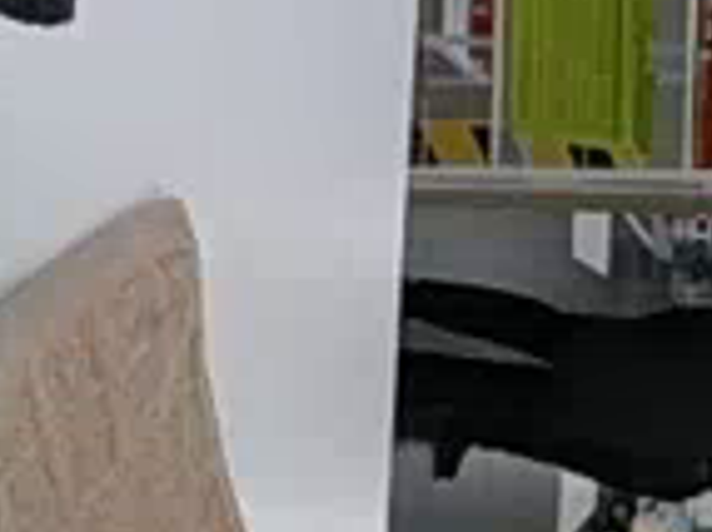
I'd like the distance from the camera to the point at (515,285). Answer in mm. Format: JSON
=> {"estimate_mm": 4805}
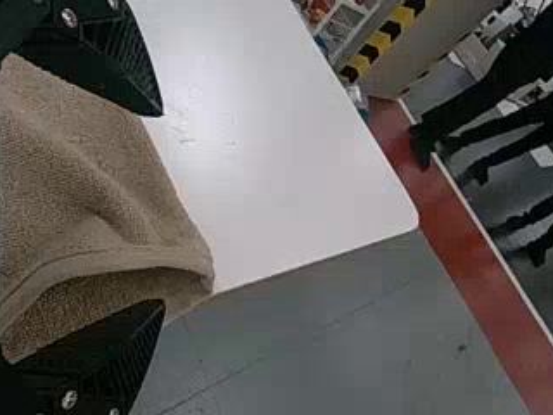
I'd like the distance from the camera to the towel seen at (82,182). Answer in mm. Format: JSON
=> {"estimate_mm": 254}
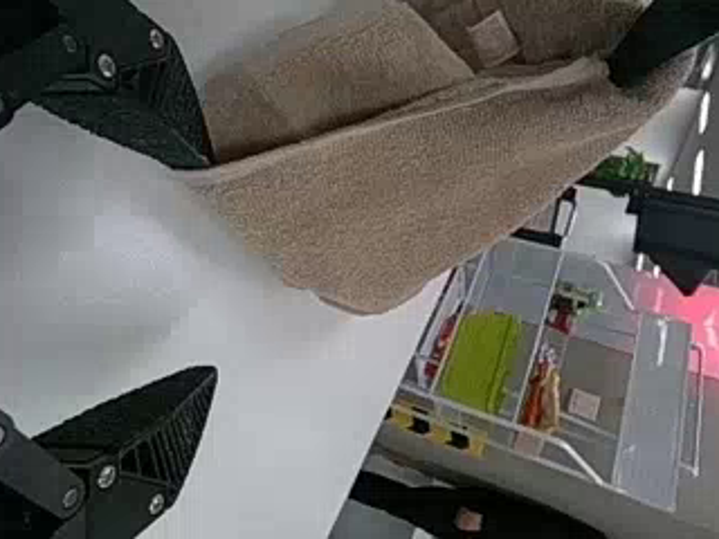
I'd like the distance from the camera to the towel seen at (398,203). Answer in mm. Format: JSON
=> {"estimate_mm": 220}
